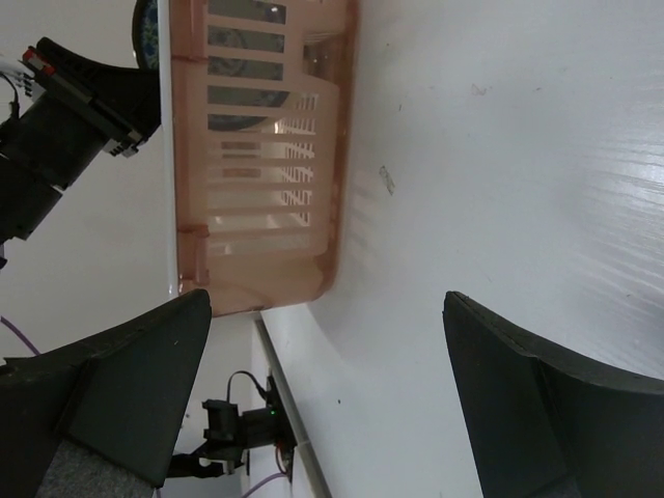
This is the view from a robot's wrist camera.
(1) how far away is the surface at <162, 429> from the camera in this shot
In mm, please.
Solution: 110
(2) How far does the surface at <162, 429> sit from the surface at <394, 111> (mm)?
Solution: 267
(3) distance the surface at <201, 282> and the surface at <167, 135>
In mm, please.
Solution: 127
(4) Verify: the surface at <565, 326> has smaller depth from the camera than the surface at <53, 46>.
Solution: Yes
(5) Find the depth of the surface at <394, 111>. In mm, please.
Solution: 310
